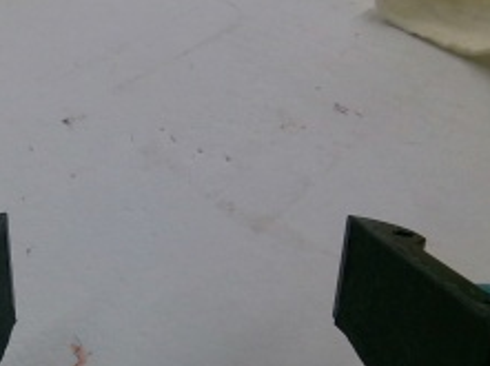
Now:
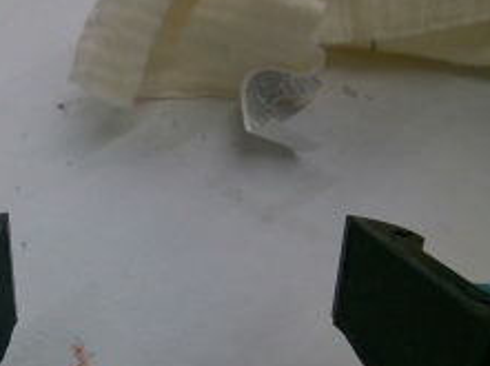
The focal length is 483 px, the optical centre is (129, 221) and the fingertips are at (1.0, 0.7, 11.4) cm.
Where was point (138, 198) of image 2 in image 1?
[136, 208]
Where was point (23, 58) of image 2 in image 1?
[31, 75]
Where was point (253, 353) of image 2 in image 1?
[241, 354]
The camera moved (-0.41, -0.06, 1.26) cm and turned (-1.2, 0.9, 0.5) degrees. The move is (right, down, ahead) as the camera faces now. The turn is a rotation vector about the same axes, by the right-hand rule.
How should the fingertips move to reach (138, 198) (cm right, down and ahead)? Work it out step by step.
Same point in image 1: (136, 208)
Lens distortion: small
Corrected for the turn = (136, 208) rotated by (1.2, -0.9, -0.5) degrees = (128, 198)
Shift in x = 128 - 138 = -10 px
Pixels from centre = 128 - 129 = -1 px
Depth = (focal length * move right - pixels from centre * move ahead) / shift = (483 * (-0.41) - (-1) * 1.26) / (-10) = (-198.03 - (-1.26)) / (-10) = -196.77 / (-10) = 19.7 cm
Right of the camera = (x - centre x) * depth / focal length = (138 - 129) * 19.7 / 483 = 0.4 cm
Down from the camera = (y - centre y) * depth / focal length = (198 - 221) * 19.7 / 483 = -0.9 cm
Offset = (right, down, depth) - fingertips = (0.4, -0.9, 19.7) - (1.0, 0.7, 11.4) = (-0.6, -1.6, 8.3) cm
Between the fingers? no
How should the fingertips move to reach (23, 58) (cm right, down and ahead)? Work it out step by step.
Same point in image 1: (31, 75)
Lens distortion: small
Corrected for the turn = (31, 75) rotated by (1.2, -0.9, -0.5) degrees = (21, 64)
Shift in y = 64 - 58 = 6 px, too small to triangulate
Depth ~ 28.1 cm
Right of the camera = (x - centre x) * depth / focal length = (23 - 129) * 28.1 / 483 = -6.2 cm
Down from the camera = (y - centre y) * depth / focal length = (58 - 221) * 28.1 / 483 = -9.5 cm
Offset = (right, down, depth) - fingertips = (-6.2, -9.5, 28.1) - (1.0, 0.7, 11.4) = (-7.2, -10.2, 16.7) cm
Between the fingers? no
